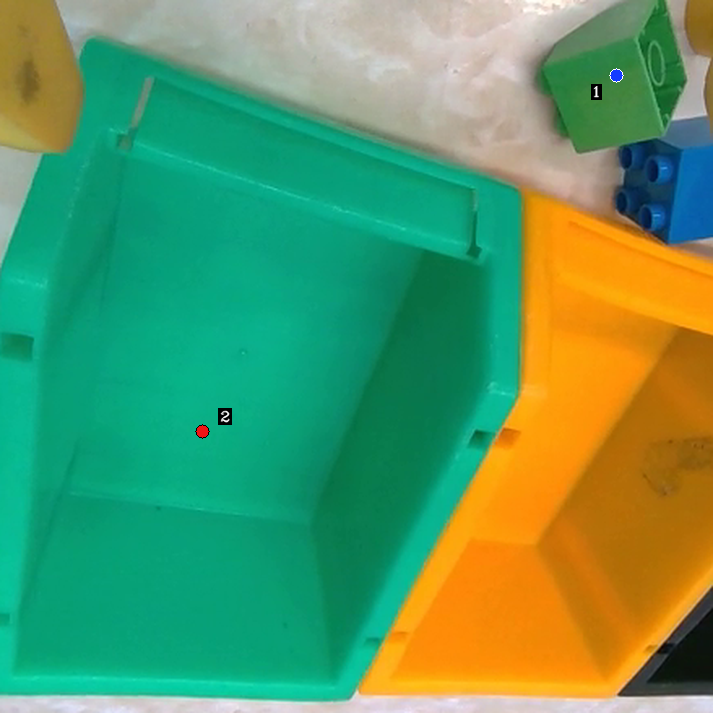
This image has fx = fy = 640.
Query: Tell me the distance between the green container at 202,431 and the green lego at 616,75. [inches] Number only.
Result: 7
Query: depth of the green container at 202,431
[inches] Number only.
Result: 10
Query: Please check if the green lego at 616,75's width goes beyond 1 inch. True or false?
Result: true
